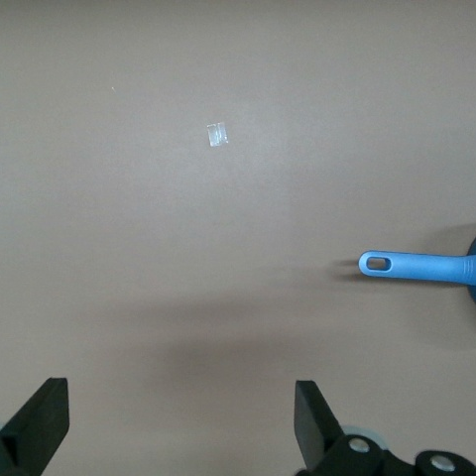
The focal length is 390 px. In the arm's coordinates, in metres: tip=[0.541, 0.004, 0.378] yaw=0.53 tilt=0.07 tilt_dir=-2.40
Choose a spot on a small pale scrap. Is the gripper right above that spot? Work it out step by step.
Small pale scrap: at (216, 134)
Spot straight below the gripper: (218, 258)
Offset right in the image ≈ 0.000 m
Offset up in the image ≈ 0.172 m
Image right, in the arm's axes = (cos(yaw), sin(yaw)) = (cos(0.53), sin(0.53)) = (0.863, 0.506)
Image up, in the arm's axes = (-sin(yaw), cos(yaw)) = (-0.506, 0.863)
Move = offset right × image right + offset up × image up = 0.000 × (0.863, 0.506) + 0.172 × (-0.506, 0.863) = (-0.087, 0.148) m
Target = tip + move = (0.541, 0.004) + (-0.087, 0.148) = (0.454, 0.152) m
Length of the move = √((-0.087)² + 0.148²) = 0.172 m
Lined up (within 0.02 m)? 0.172 ≥ 0.02, so no
